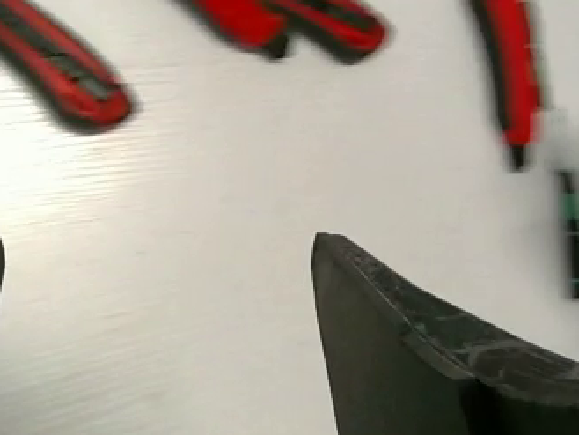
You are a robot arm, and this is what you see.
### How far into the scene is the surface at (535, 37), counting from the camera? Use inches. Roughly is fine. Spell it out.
Twenty-one inches.

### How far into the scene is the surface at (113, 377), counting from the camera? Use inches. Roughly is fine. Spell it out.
Fifteen inches.

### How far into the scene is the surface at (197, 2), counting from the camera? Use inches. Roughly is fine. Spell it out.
Sixteen inches.

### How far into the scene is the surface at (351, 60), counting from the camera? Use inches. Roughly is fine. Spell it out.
Nineteen inches.

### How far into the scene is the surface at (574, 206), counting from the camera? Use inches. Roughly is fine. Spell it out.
Twenty-two inches.

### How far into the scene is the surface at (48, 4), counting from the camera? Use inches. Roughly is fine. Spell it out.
Fourteen inches.

